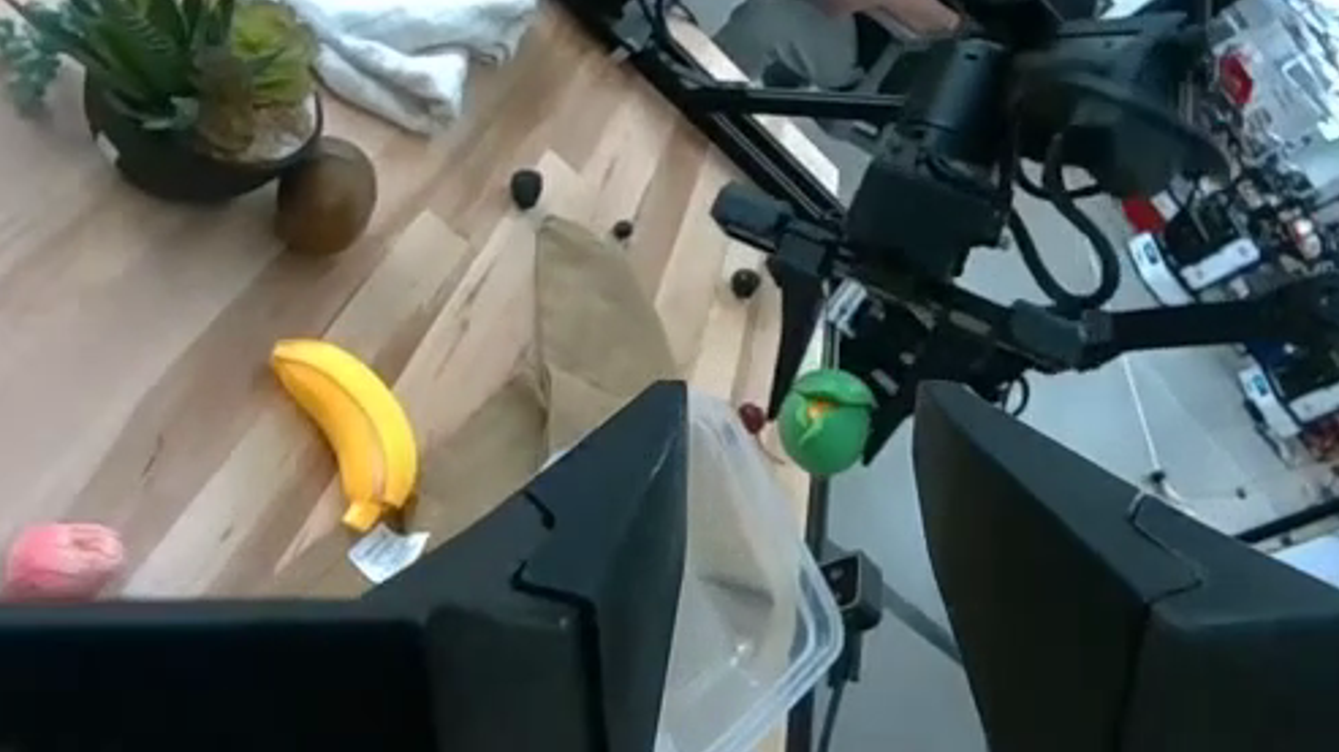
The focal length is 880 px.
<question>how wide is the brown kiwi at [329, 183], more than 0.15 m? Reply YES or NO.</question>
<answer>NO</answer>
